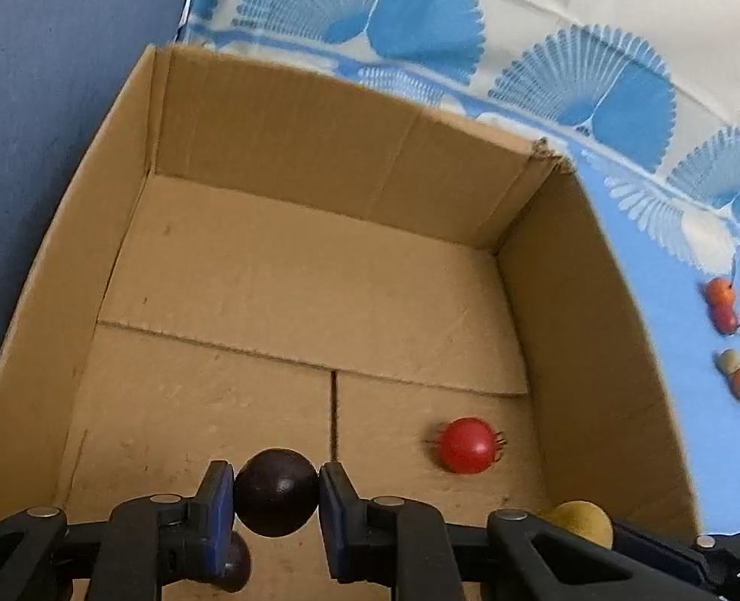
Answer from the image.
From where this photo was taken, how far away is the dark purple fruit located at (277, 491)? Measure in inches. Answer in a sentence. From the lens, the dark purple fruit located at (277, 491) is about 5.2 inches away.
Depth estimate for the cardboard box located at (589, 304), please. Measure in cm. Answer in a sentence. The cardboard box located at (589, 304) is at a depth of 31.5 centimeters.
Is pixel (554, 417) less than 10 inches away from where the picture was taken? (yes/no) No.
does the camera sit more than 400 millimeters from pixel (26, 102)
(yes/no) No.
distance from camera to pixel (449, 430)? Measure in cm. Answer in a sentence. The estimated depth of pixel (449, 430) from the camera is 29.0 centimeters.
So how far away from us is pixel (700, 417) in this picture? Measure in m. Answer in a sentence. Pixel (700, 417) appears at a camera distance of 0.441 meters.
